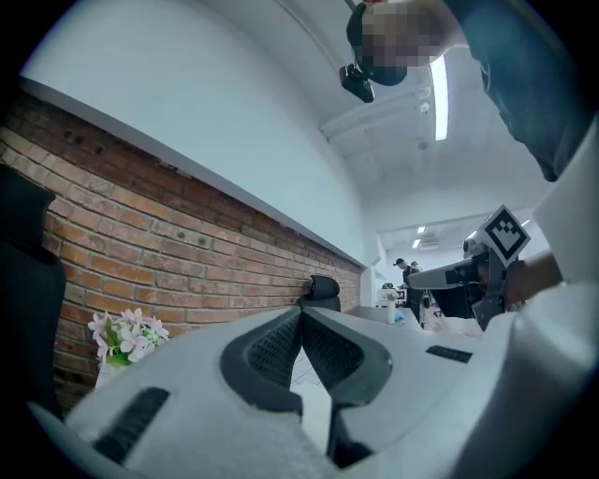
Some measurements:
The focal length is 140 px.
From this vantage point, how far off is the point at (225,226)? Reply in plain English.
That's 602 mm.
From this vantage point, how far off is the point at (412,201)? Reply in plain English.
That's 2114 mm.
From this vantage point, how far off is the point at (308,302)? Reply in plain English.
That's 861 mm.
From this vantage point, how far off is the point at (293,281)? Reply in plain English.
That's 926 mm.
